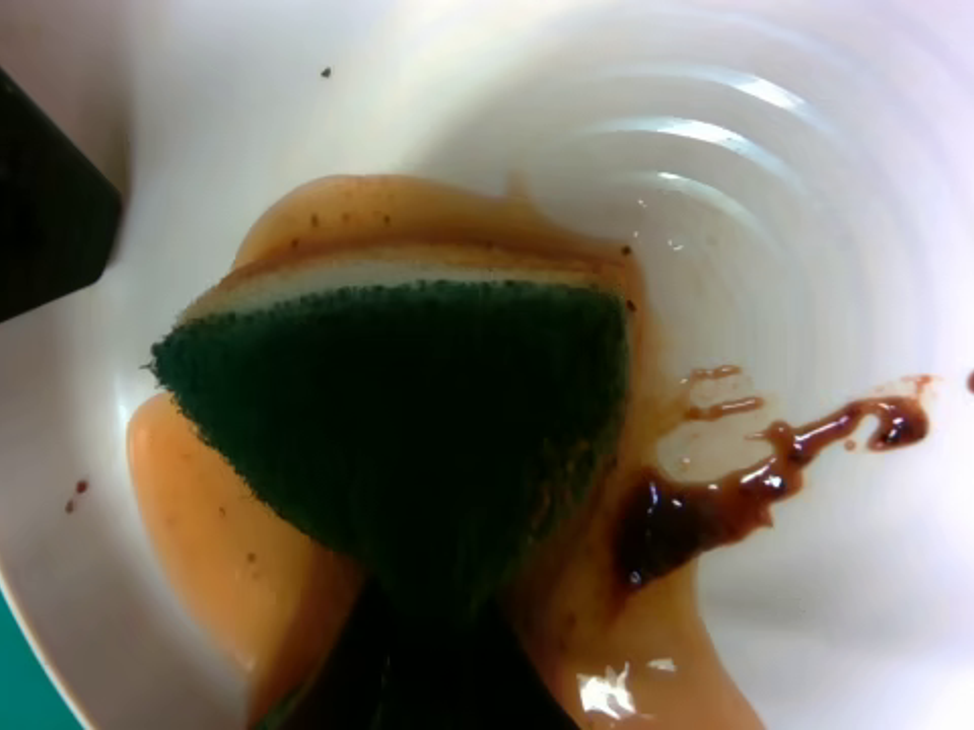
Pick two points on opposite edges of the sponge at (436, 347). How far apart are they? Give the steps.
True span ≈ 4.5 cm
Edges: (283, 515), (522, 254)
Span in pixels = √((522 − 283)² + (515 − 254)²) = 354 px
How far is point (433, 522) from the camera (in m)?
0.072
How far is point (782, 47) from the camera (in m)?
0.079
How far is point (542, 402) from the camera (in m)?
0.074
